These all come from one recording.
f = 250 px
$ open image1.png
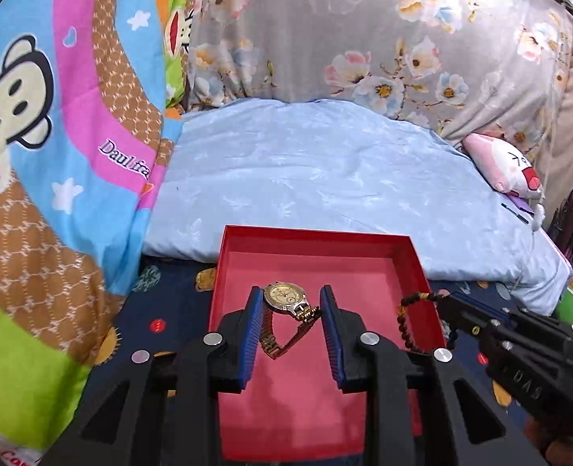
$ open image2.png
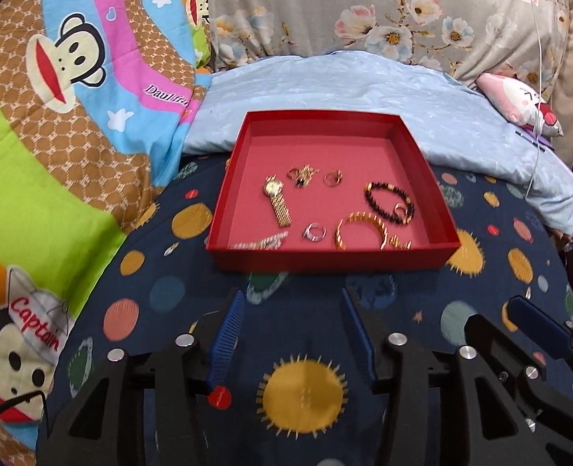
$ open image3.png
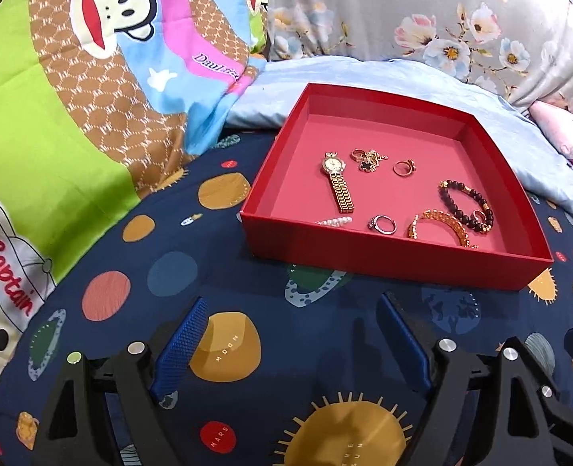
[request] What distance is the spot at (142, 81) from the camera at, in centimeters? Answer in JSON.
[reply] {"result_cm": 28.6}
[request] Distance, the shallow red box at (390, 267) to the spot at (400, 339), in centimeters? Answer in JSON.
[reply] {"result_cm": 7.1}
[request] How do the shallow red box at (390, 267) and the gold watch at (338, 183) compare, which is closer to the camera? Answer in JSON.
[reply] {"result": "shallow red box"}
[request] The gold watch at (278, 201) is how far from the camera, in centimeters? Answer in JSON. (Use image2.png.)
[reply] {"result_cm": 29.1}
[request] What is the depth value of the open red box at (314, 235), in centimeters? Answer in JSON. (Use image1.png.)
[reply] {"result_cm": 29.2}
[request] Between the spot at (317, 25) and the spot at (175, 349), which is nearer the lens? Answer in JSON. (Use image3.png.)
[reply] {"result": "spot at (175, 349)"}
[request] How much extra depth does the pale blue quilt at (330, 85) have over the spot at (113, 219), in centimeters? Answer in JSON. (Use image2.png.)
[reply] {"result_cm": 35.0}
